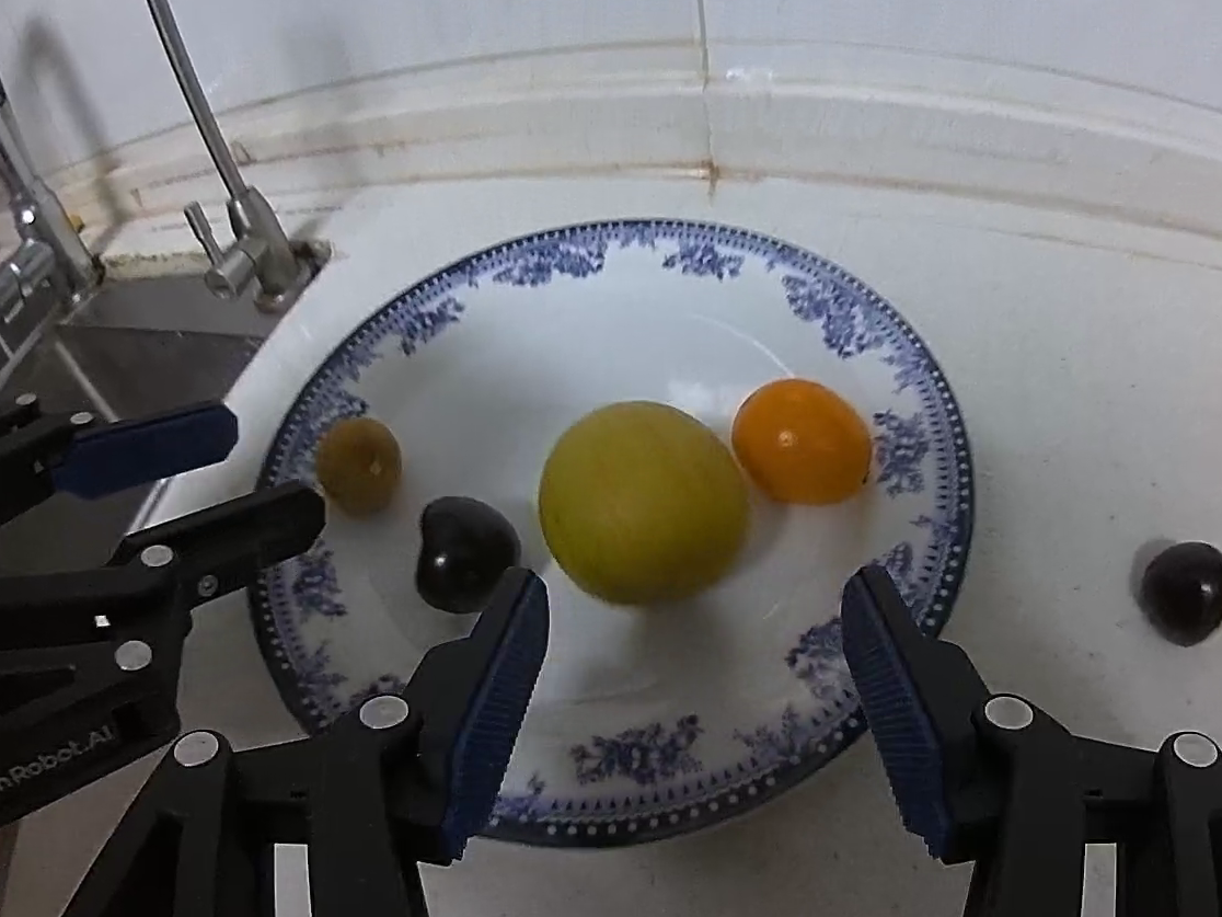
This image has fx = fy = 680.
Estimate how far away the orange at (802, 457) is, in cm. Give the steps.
Real size ≈ 3.3 cm
Edges: (802, 378), (802, 506)
Size in pixels = 506 - 378 = 128 px
Distance = focal length * real size / size in pixels = 680 * 3.3 / 128 = 17.5 cm
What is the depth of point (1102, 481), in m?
0.180
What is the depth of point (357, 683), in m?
0.147
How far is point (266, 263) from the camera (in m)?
0.291
